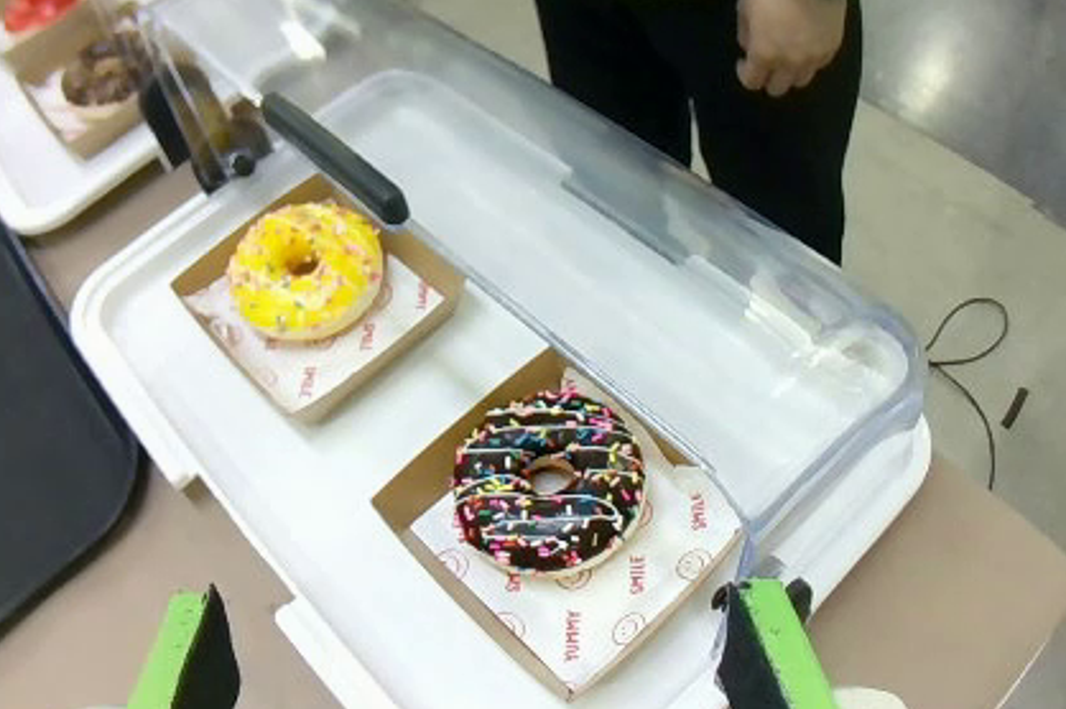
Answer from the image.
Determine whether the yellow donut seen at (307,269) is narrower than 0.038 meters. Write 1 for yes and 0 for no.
0
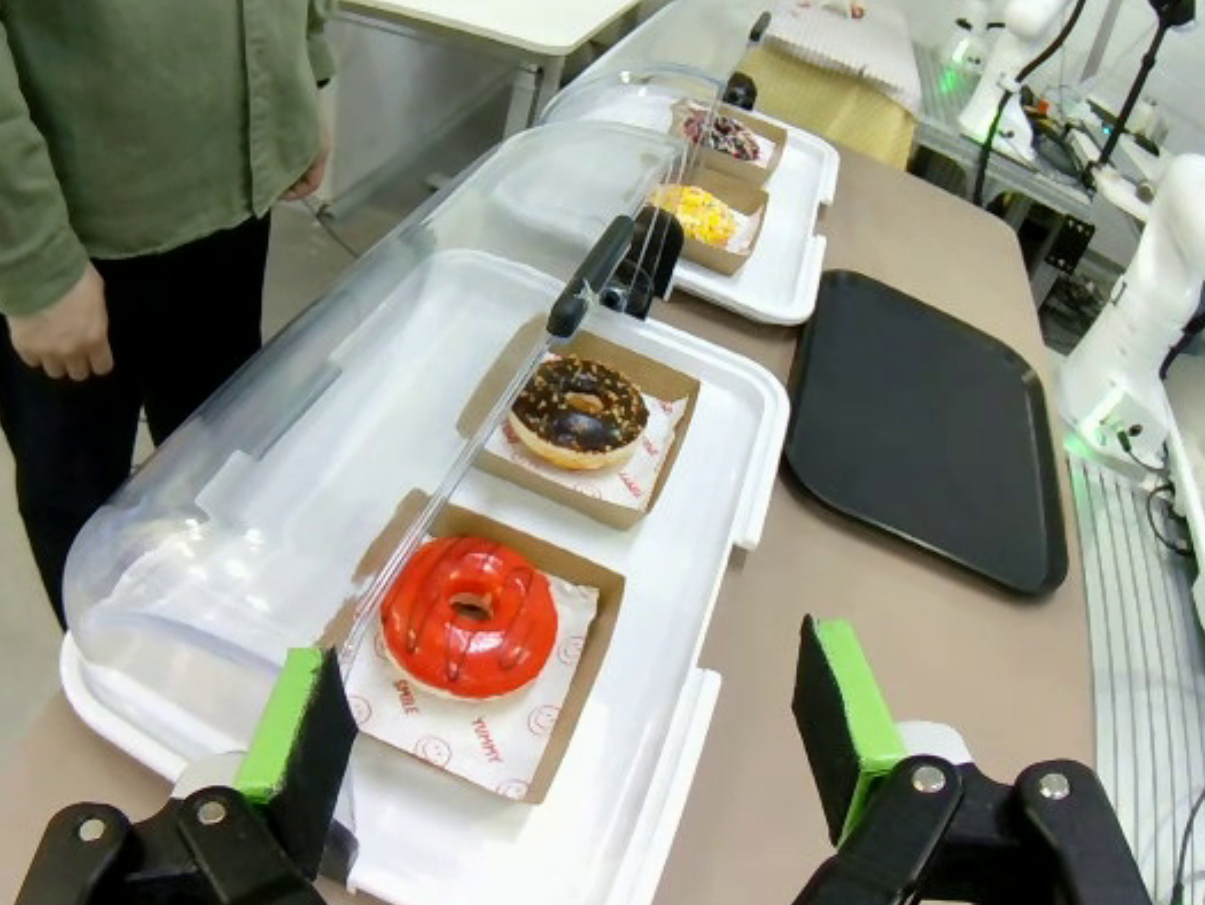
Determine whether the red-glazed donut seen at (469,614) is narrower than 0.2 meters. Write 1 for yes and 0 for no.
1
